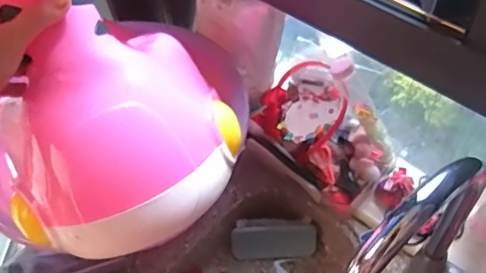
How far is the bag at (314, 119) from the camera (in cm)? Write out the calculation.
Endpoints: (284, 72), (387, 173)
True size: about 21.4 cm
Size in the image = sqrt((387 - 284)^2 + (173 - 72)^2) = 144 px
Focal length: about 480 px
Depth = focal length * true size / size in the image = 480 * 21.4 / 144 = 71.3 cm
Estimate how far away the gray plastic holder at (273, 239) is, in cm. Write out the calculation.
Endpoints: (230, 239), (317, 239)
True size: about 14.3 cm
Size in the image = 317 - 230 = 87 px
Depth = focal length * true size / size in the image = 480 * 14.3 / 87 = 78.9 cm
